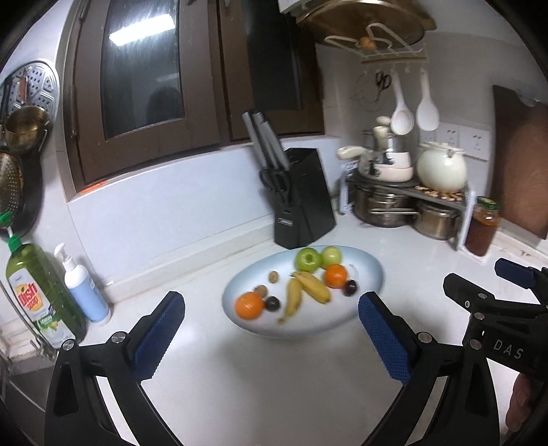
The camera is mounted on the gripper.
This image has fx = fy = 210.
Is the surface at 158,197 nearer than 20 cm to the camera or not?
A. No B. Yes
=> A
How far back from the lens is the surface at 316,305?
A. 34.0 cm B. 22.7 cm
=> A
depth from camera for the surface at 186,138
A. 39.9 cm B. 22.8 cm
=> A
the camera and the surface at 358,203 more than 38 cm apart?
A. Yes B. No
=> A
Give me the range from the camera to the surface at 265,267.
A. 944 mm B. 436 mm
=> B
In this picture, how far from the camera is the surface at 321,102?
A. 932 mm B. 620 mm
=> B
